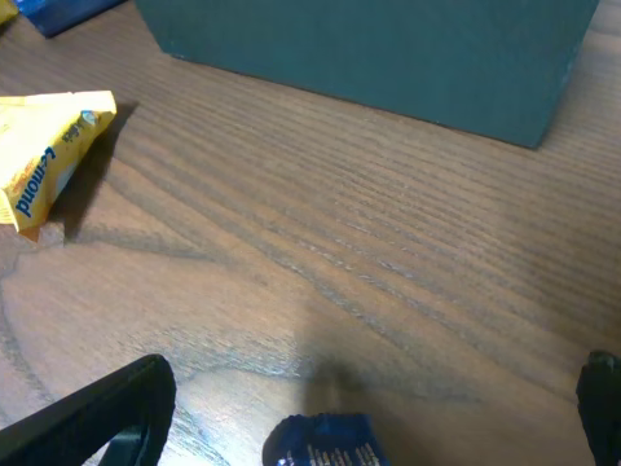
Along the approach axis, how far is the small blue packet at (326,439) ahead of the jaws in mm? Format: JSON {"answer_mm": 12}
Does the small blue packet at (326,439) lie left or right of the jaws? Format: JSON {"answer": "left"}
